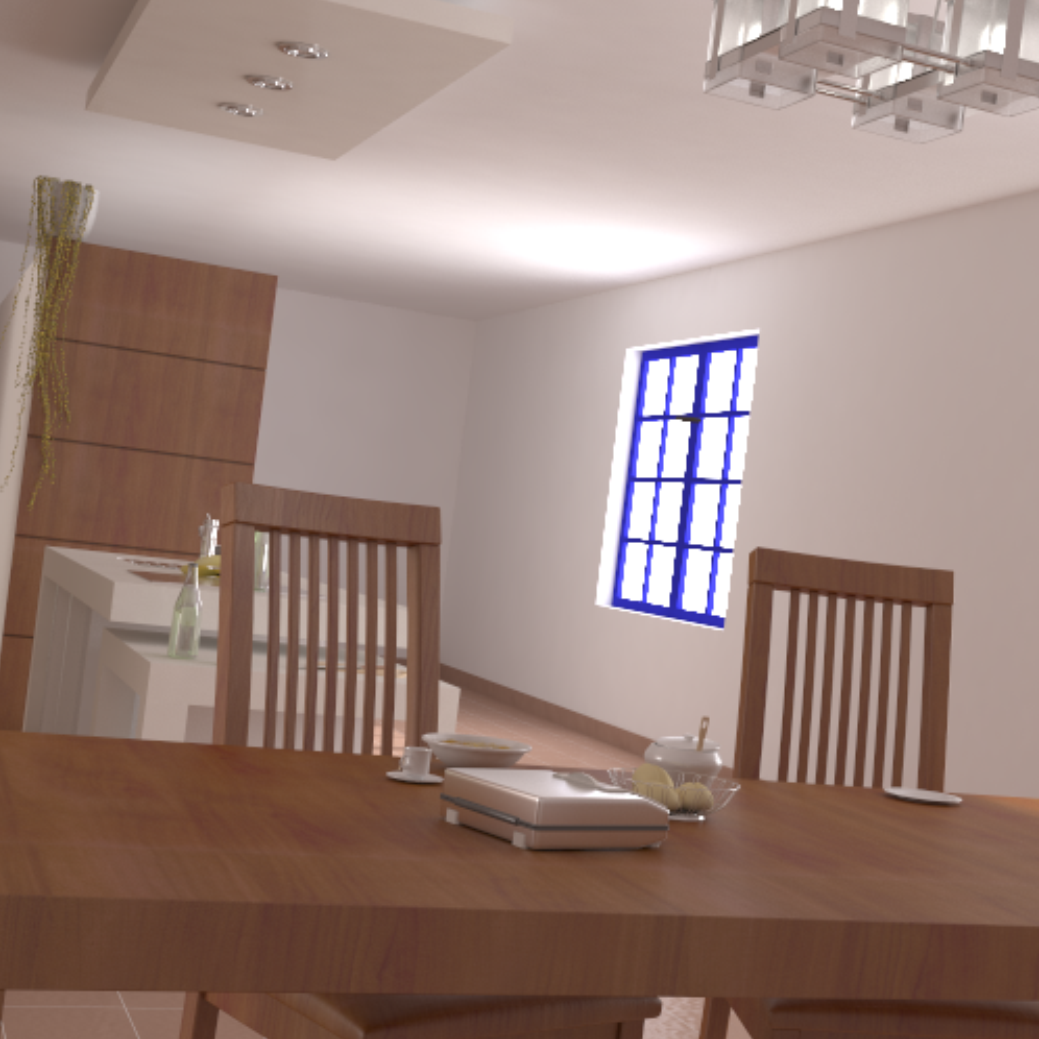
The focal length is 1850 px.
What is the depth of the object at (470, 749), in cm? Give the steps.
Endpoints: (430, 749), (530, 749)
Actual size ≈ 12.4 cm
Size in pixels = 530 - 430 = 100 px
Distance from the camera = focal length × actual size / size in pixels = 1850 × 12.4 / 100 = 229.4 cm
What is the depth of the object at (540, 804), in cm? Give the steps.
Endpoints: (445, 806), (669, 812)
Actual size ≈ 22.7 cm
Size in pixels = √((669 - 445)² + (812 - 806)²) = 224 px
Distance from the camera = focal length × actual size / size in pixels = 1850 × 22.7 / 224 = 187.5 cm
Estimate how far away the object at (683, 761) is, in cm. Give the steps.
Endpoints: (644, 758), (720, 758)
Actual size ≈ 9.3 cm
Size in pixels = 720 - 644 = 76 px
Distance from the camera = focal length × actual size / size in pixels = 1850 × 9.3 / 76 = 226.4 cm
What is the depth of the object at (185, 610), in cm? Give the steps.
Endpoints: (194, 562), (180, 658)
Actual size ≈ 23.6 cm
Size in pixels = √((194 - 180)² + (658 - 562)²) = 97 px
Distance from the camera = focal length × actual size / size in pixels = 1850 × 23.6 / 97 = 450.1 cm
